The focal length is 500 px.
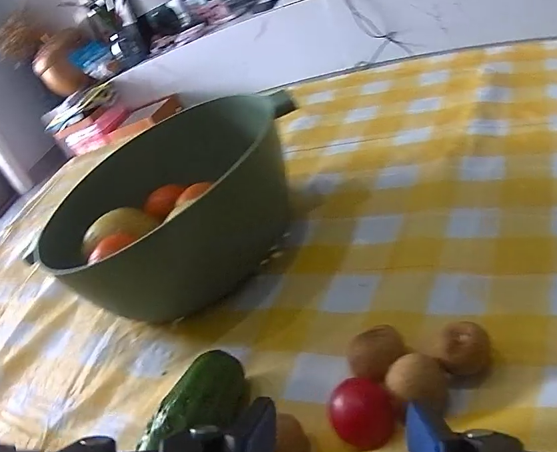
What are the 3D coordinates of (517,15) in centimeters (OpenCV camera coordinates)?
(74.6, -71.8, 140.1)

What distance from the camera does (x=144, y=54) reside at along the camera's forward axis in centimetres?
222.8

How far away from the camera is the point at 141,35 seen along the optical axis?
89.15 inches

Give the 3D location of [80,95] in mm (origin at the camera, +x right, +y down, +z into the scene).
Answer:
(-970, -650, 2256)

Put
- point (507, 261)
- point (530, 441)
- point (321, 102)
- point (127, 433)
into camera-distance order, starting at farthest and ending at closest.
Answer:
1. point (321, 102)
2. point (127, 433)
3. point (507, 261)
4. point (530, 441)

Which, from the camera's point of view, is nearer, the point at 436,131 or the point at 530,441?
the point at 530,441

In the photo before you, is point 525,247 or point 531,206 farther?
point 531,206

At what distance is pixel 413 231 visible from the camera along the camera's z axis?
29.8cm

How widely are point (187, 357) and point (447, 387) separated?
6.45 inches

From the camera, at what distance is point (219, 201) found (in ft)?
0.892

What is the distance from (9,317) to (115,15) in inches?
82.58

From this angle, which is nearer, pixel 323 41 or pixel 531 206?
pixel 531 206

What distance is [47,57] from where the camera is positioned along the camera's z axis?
87.76 inches

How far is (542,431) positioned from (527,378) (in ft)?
0.097

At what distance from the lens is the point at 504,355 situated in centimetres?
20.3

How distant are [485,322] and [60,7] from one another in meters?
2.774

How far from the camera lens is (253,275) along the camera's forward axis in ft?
1.088

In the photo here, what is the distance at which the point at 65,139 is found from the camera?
236.1cm

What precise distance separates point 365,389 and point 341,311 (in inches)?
2.97

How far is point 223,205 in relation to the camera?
27.6 cm

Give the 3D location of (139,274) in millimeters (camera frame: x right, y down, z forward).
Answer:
(-79, 25, 273)

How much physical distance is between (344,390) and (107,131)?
2.232m

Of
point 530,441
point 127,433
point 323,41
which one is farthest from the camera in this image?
point 323,41
